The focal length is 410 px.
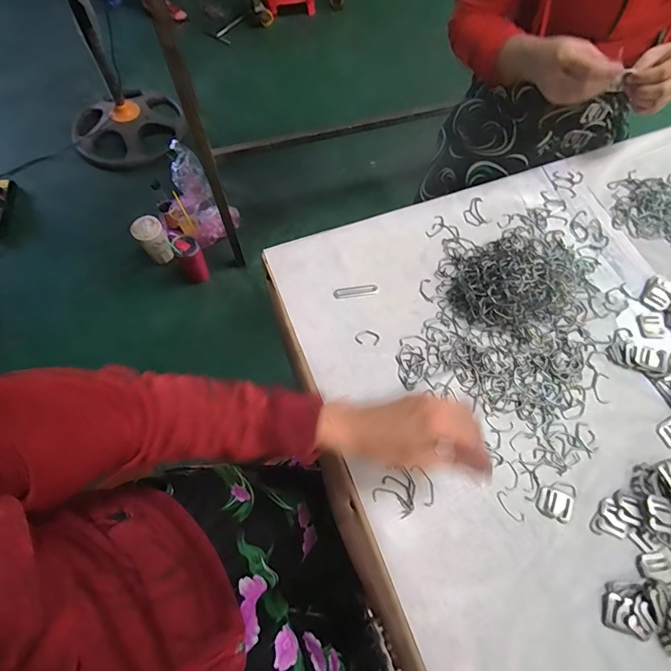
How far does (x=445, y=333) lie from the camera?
0.523 m

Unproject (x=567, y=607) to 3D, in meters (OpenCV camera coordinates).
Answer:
(0.229, 0.270, 0.403)

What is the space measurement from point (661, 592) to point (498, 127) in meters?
0.758

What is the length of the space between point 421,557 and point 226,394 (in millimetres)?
259

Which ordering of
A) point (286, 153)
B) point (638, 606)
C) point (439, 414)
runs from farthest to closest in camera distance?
point (286, 153) → point (638, 606) → point (439, 414)

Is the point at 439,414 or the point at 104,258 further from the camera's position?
the point at 104,258

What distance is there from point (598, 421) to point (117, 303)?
1.500 metres

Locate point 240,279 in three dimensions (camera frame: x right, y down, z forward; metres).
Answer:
(-0.340, -0.198, 1.454)

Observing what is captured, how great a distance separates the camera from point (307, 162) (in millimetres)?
1685

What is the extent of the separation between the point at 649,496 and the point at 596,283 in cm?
27.3

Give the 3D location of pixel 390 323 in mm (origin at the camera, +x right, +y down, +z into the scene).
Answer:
(71, -16, 528)

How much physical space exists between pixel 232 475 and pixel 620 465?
48.3 cm

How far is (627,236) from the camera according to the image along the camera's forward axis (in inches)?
23.56

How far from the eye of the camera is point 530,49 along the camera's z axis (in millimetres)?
574

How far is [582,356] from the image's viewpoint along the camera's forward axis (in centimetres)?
51.1

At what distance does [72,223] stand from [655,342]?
5.888ft

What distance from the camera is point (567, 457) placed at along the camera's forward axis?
18.16 inches

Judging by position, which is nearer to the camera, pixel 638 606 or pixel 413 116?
pixel 638 606

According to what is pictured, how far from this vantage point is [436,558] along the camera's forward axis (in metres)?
0.416

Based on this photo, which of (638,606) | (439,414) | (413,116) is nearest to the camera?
(439,414)

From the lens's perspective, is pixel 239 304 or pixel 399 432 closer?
pixel 399 432

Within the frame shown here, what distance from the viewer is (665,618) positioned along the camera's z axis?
38.5 centimetres

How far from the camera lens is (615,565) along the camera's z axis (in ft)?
1.357
